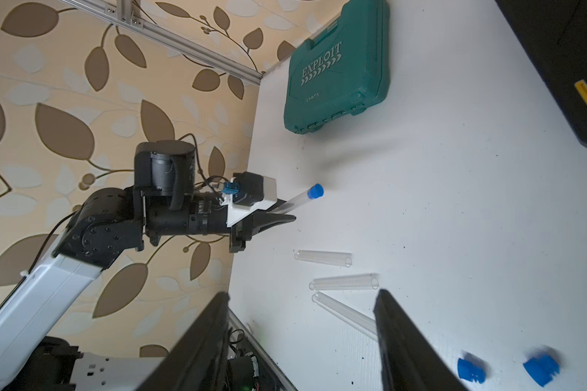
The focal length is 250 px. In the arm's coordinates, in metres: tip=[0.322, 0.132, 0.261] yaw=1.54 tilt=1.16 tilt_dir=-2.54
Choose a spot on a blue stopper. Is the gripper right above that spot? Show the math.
Blue stopper: at (471, 371)
Where the gripper would land: (516, 285)
Offset right in the picture ≈ -0.052 m
Offset up in the picture ≈ -0.074 m
Picture right, in the arm's axes = (cos(yaw), sin(yaw)) = (cos(1.54), sin(1.54)) = (0.031, 1.000)
Picture up, in the arm's axes = (-sin(yaw), cos(yaw)) = (-1.000, 0.031)
Move = offset right · picture right + offset up · picture up = -0.052 · (0.031, 1.000) + (-0.074) · (-1.000, 0.031) = (0.072, -0.054) m
New position = tip + move = (0.322, 0.132) + (0.072, -0.054) = (0.394, 0.078) m
Length of the move = √(0.072² + (-0.054)²) = 0.090 m
Lined up (within 0.02 m)? 0.090 ≥ 0.02, so no
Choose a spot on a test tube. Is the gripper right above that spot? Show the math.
Test tube: at (331, 258)
Where the gripper would land: (516, 285)
Offset right in the picture ≈ -0.248 m
Offset up in the picture ≈ 0.029 m
Picture right, in the arm's axes = (cos(yaw), sin(yaw)) = (cos(1.54), sin(1.54)) = (0.031, 1.000)
Picture up, in the arm's axes = (-sin(yaw), cos(yaw)) = (-1.000, 0.031)
Move = offset right · picture right + offset up · picture up = -0.248 · (0.031, 1.000) + 0.029 · (-1.000, 0.031) = (-0.037, -0.247) m
New position = tip + move = (0.322, 0.132) + (-0.037, -0.247) = (0.285, -0.115) m
Length of the move = √((-0.037)² + (-0.247)²) = 0.250 m
Lined up (within 0.02 m)? 0.250 ≥ 0.02, so no
